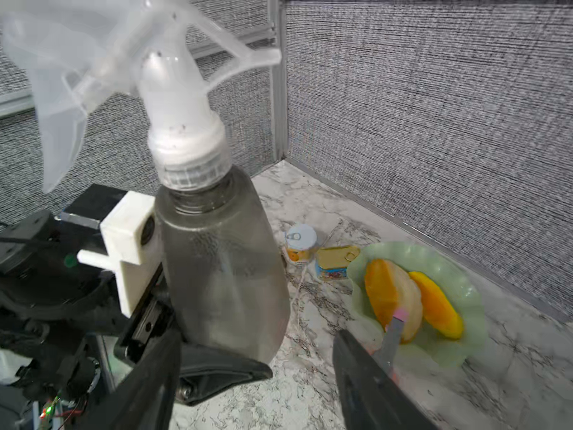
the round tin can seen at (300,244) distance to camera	564 millimetres
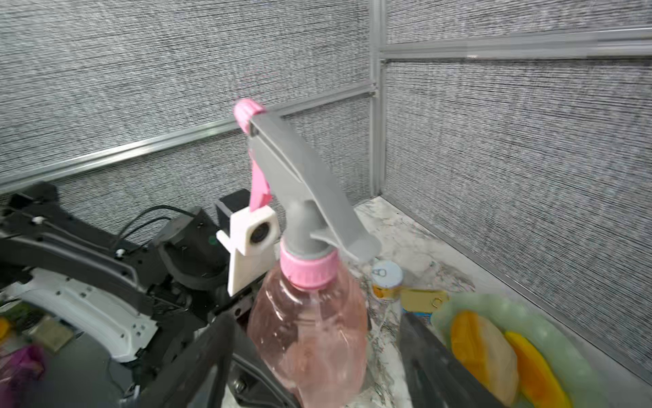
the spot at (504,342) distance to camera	390 millimetres
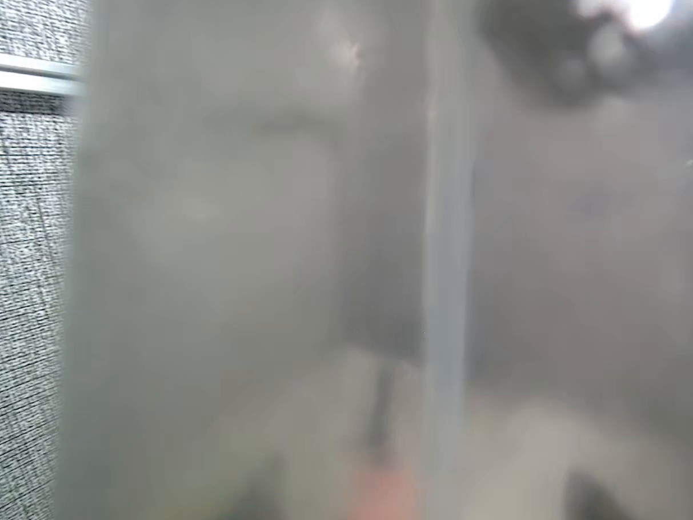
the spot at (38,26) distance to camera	464 millimetres
